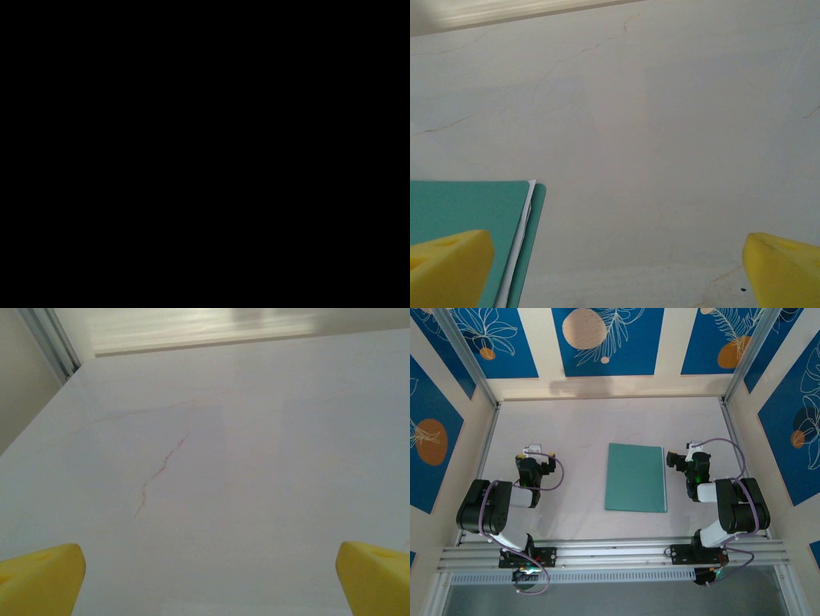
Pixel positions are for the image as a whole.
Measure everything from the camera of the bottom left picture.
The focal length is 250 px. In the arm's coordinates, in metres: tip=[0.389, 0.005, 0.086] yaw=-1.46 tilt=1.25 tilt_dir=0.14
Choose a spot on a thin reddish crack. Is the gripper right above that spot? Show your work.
Thin reddish crack: at (160, 472)
Spot straight below the gripper: (223, 613)
Error right in the picture ~ -0.051 m
Error up in the picture ~ 0.115 m
Picture right, in the arm's axes = (cos(yaw), sin(yaw)) = (cos(-1.46), sin(-1.46)) = (0.111, -0.994)
Picture up, in the arm's axes = (-sin(yaw), cos(yaw)) = (0.994, 0.111)
Move = error right * picture right + error up * picture up = -0.051 * (0.111, -0.994) + 0.115 * (0.994, 0.111) = (0.109, 0.063) m
New position = tip + move = (0.389, 0.005) + (0.109, 0.063) = (0.498, 0.068) m
Distance to move = sqrt(0.109**2 + 0.063**2) = 0.126 m
Lined up (within 0.02 m)? 0.126 >= 0.02, so no
